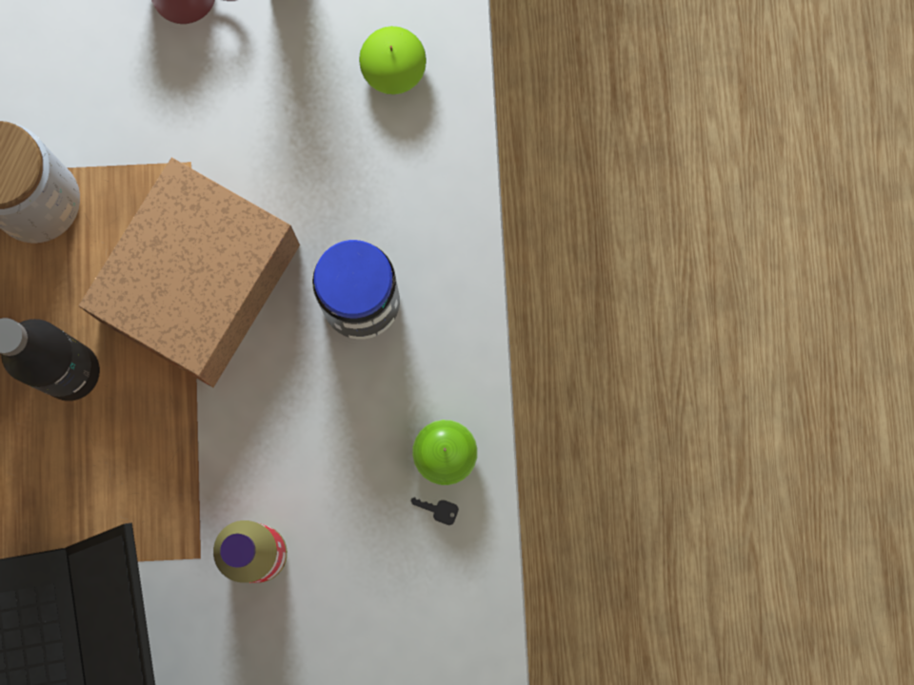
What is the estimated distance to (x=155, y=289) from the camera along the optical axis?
1.502 meters

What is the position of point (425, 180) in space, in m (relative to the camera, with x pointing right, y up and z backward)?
(-0.032, 0.165, -1.612)

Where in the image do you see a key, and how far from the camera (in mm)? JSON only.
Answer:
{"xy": [439, 510], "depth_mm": 1559}

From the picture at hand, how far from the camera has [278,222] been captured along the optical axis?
4.962ft

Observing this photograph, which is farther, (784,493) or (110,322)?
(784,493)

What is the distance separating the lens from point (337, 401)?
1.578m

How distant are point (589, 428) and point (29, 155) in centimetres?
123.0

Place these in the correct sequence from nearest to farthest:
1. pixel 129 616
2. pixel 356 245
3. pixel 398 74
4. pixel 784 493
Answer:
pixel 129 616 → pixel 356 245 → pixel 398 74 → pixel 784 493

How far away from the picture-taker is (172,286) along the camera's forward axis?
4.931 ft

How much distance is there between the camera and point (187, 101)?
1.625 metres

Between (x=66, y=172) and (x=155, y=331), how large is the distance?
0.642ft

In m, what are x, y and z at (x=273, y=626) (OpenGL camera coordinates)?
(-0.179, -0.277, -1.545)

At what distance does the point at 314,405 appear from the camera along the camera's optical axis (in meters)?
1.578

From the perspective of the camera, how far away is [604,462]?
2482 mm

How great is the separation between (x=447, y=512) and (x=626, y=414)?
38.46 inches

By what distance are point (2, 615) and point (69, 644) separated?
0.072m

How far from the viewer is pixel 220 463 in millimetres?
1569
